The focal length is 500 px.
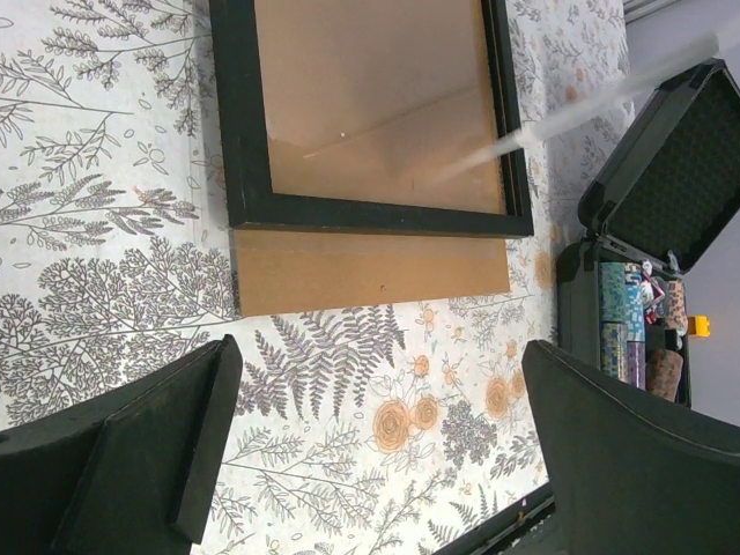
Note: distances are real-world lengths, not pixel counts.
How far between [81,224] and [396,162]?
24.0 cm

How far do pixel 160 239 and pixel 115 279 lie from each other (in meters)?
0.03

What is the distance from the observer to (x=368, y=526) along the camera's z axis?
362 millimetres

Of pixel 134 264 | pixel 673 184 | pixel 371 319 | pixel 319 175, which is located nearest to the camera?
pixel 134 264

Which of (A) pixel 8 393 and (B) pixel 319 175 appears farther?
(B) pixel 319 175

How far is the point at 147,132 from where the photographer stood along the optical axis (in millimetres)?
284

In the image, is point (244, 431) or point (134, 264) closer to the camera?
point (134, 264)

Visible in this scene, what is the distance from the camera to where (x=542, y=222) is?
0.58 metres

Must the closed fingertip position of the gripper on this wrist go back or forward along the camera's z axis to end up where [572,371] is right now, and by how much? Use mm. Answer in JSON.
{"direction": "back", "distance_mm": 40}

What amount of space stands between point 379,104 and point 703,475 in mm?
384

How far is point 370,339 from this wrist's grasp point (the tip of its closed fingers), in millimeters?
234

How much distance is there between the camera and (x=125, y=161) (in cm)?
27.4

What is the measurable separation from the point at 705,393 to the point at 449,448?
64.4 centimetres

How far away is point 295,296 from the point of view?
33.5 cm

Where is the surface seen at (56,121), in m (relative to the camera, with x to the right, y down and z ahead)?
(-0.157, -0.078, 0.254)

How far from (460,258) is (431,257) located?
4.1cm

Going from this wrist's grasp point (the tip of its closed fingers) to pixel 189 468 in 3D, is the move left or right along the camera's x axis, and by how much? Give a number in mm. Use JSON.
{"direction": "left", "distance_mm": 44}

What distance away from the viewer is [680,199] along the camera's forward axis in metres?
0.65

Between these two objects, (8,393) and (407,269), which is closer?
(8,393)

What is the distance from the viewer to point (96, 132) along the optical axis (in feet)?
0.87

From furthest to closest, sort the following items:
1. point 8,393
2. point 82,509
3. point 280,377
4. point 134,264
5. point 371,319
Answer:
point 371,319
point 280,377
point 134,264
point 8,393
point 82,509

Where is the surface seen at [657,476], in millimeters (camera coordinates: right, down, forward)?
(44, 30, 73)

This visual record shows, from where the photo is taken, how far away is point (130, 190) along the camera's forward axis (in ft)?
0.90

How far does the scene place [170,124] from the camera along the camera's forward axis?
0.962ft

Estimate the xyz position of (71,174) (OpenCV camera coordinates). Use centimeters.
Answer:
(-15.1, -5.2, 25.6)

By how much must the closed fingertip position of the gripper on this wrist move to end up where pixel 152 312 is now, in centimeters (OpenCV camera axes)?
(-12.3, -0.1, 12.7)

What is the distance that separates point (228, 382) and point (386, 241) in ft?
0.88
